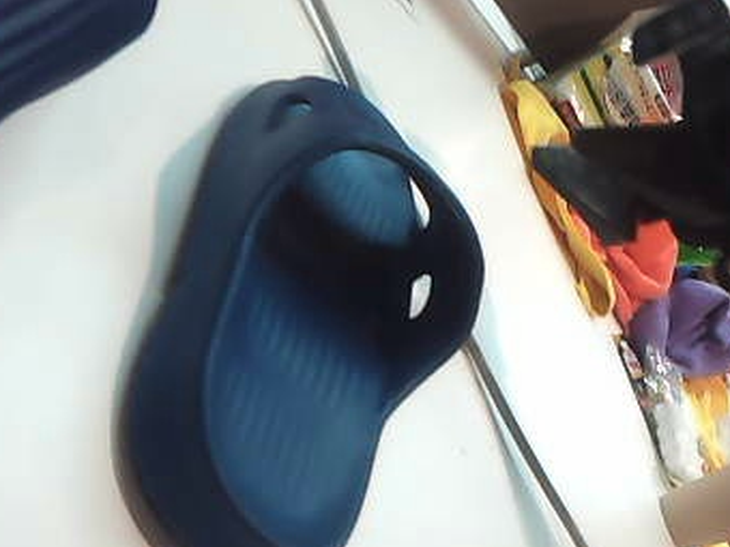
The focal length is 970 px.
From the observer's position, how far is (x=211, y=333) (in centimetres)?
29.2

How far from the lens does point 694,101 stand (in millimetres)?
489

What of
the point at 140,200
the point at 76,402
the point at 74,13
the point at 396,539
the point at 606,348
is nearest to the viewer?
the point at 74,13

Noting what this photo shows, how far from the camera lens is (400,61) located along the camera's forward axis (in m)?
0.687

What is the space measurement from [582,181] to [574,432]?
264mm

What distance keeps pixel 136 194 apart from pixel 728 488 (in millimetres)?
630

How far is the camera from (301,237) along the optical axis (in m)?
0.385

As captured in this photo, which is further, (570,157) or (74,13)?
(570,157)

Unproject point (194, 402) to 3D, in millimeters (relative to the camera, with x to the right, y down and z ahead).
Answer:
(-47, 36, 275)

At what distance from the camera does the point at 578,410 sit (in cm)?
71.7

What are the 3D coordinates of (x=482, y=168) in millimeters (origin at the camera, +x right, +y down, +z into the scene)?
(92, -83, 765)

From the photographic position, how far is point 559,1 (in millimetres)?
989

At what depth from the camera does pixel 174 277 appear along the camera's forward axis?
34.1 cm

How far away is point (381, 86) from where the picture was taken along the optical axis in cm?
62.3

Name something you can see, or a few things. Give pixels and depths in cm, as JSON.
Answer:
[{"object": "paper cup", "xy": [726, 505], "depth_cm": 79.1}]

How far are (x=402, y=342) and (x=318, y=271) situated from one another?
46mm

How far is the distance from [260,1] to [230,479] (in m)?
0.309

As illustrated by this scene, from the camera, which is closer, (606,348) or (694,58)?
(694,58)
